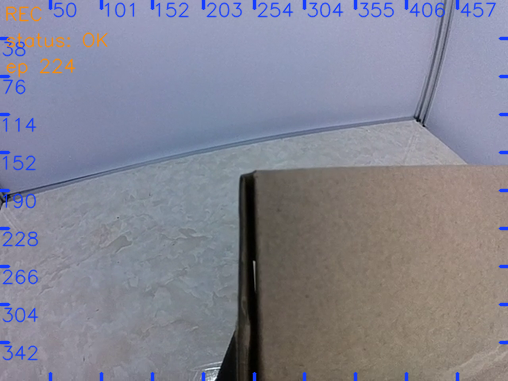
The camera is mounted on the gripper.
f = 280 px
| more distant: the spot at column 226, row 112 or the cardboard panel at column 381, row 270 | the spot at column 226, row 112 |
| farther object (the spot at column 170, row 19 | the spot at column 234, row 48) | the spot at column 234, row 48 |
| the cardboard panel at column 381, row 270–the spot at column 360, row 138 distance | 0.630 metres |
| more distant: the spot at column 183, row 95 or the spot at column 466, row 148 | the spot at column 466, row 148 |
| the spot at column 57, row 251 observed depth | 0.385 metres |
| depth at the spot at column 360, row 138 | 0.620 metres |
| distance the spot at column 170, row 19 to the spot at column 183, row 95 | 0.156 metres |
